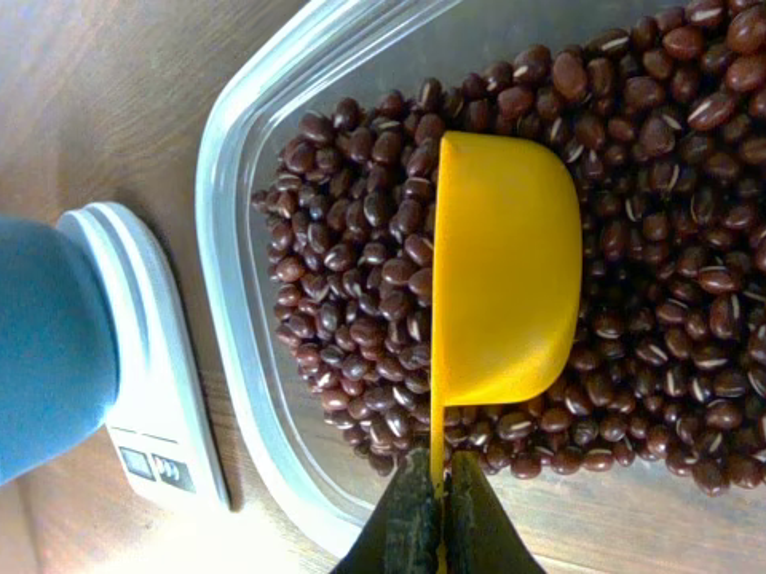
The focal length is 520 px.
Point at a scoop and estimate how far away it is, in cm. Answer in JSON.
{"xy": [506, 231], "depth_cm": 9.7}
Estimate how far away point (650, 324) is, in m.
0.105
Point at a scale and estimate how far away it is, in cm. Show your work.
Location: (158, 429)
Edge pixels: (103, 202), (178, 507)
Size in pixels = √((178 − 103)² + (507 − 202)²) = 314 px
Actual size ≈ 21.4 cm
Distance = focal length × actual size / size in pixels = 520 × 21.4 / 314 = 35.4 cm
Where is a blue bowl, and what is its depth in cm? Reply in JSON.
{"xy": [27, 332], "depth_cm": 26.8}
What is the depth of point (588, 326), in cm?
11.1
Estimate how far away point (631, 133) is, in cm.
10.0
